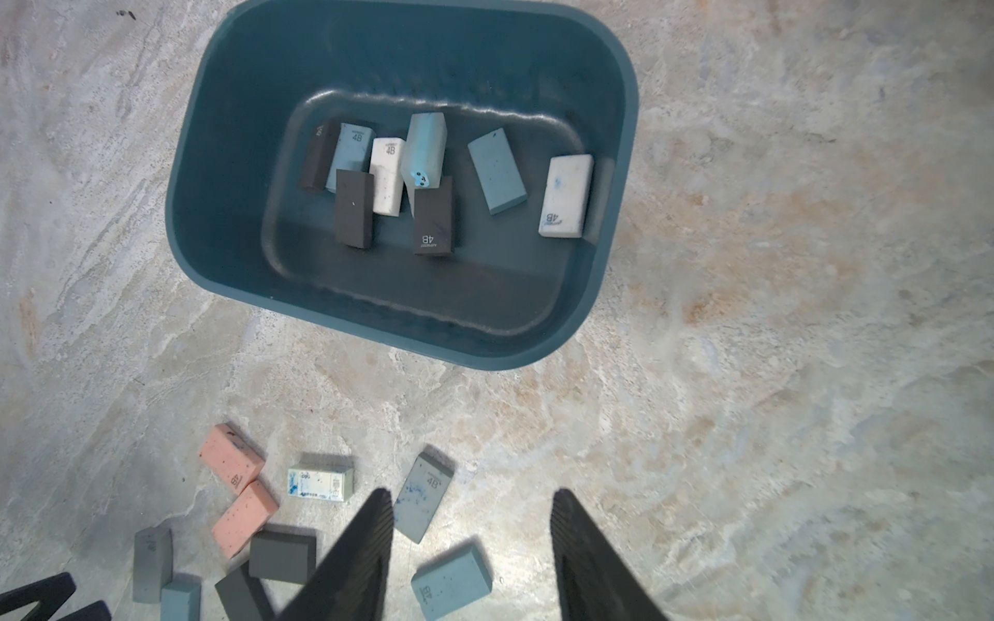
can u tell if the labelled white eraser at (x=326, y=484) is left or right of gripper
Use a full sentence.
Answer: From the hand's current position, the labelled white eraser at (x=326, y=484) is to the left.
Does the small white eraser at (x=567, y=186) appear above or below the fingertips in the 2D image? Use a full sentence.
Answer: The small white eraser at (x=567, y=186) appears above the fingertips in the 2D image.
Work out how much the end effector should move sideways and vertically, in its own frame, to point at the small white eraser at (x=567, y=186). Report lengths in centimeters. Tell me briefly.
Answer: It's 5.3 centimeters to the right and 5.7 centimeters up.
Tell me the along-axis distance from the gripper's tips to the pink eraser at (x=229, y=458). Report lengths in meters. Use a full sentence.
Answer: The approach-axis offset between the TCP and the pink eraser at (x=229, y=458) is 0.111 meters.
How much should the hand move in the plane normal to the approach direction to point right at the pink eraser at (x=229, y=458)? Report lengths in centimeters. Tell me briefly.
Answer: Move 17.3 centimeters to the left and 10.7 centimeters down.
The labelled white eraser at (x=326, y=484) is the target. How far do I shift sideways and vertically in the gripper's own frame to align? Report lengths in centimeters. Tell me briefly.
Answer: It's 9.7 centimeters to the left and 10.7 centimeters down.
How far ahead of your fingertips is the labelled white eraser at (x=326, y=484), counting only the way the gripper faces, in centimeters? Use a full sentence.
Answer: For the fingertips to be even with the labelled white eraser at (x=326, y=484), the arm must advance 9.2 centimeters.
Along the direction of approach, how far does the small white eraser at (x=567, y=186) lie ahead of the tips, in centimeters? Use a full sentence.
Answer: The forward distance from the fingertips along the tool axis to the small white eraser at (x=567, y=186) is 15.3 centimeters.
